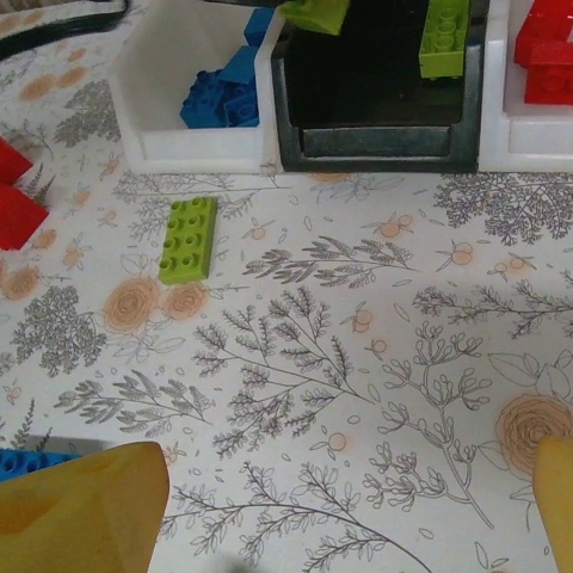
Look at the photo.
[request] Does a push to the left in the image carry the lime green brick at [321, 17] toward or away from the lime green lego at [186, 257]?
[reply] toward
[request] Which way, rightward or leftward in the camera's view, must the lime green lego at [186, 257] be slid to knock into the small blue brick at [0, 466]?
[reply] leftward
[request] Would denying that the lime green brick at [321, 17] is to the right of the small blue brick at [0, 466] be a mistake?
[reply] yes
